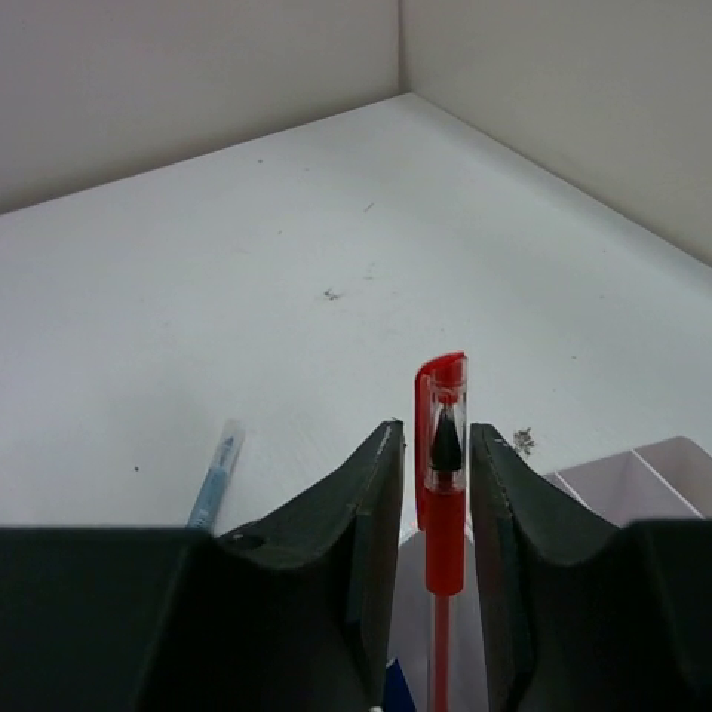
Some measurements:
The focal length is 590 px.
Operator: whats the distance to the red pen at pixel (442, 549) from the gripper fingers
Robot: 2.8 cm
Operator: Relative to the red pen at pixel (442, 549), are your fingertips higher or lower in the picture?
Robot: higher
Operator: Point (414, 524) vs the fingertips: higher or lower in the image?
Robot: lower
